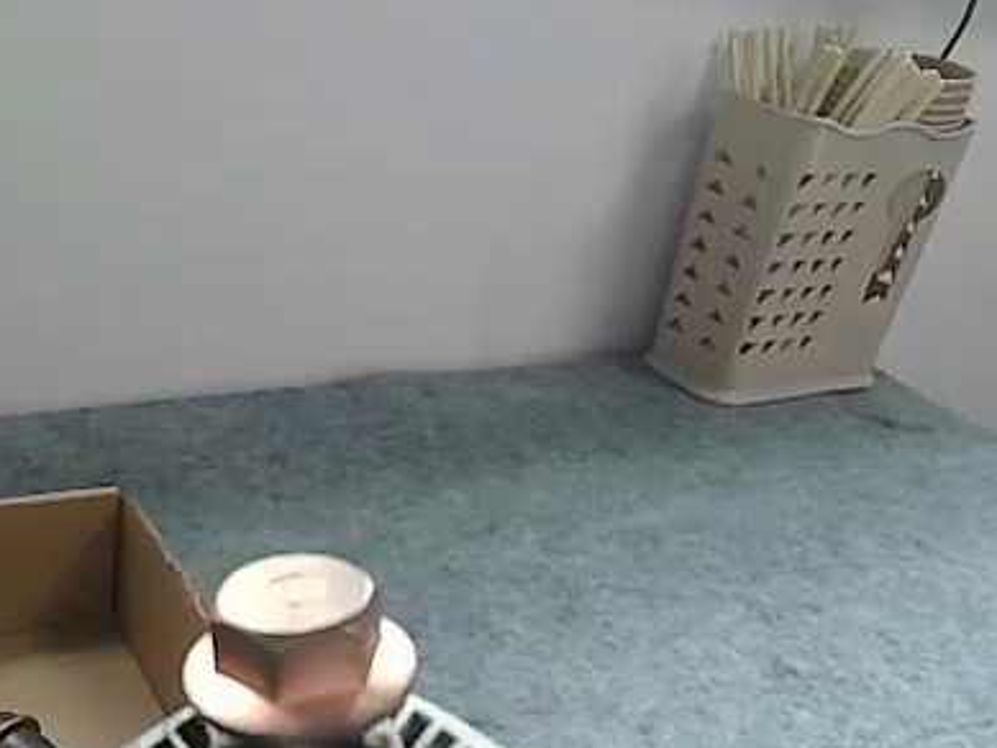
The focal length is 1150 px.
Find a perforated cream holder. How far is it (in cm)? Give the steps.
Pixel: (806, 239)
Edges: (765, 400), (843, 126)
Size in pixels = sqrt((843 - 765)^2 + (400 - 126)^2) = 285 px
True size: about 17.4 cm
Depth = focal length * true size / size in pixels = 1150 * 17.4 / 285 = 70.2 cm
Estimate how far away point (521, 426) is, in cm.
68.0
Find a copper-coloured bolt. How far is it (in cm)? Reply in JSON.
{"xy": [301, 644], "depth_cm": 10.9}
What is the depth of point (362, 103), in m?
0.615
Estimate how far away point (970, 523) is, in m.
0.649
